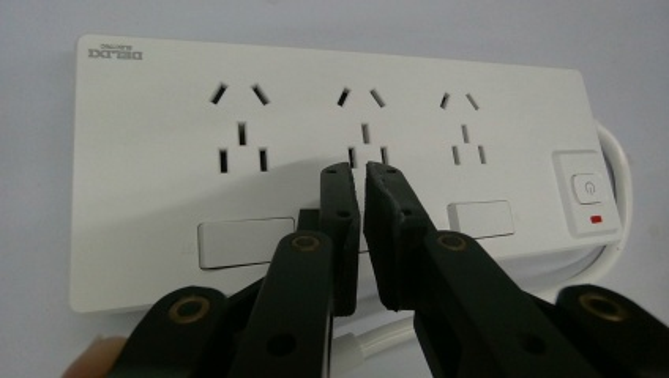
<question>Where in the image can you see a switch?</question>
<answer>(589,189)</answer>
<question>Where in the image do you see a power strip, and how far from the camera (in centimeters)?</question>
<answer>(144,158), 10.2 centimeters</answer>
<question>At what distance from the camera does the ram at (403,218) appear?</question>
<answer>no ram in this image</answer>
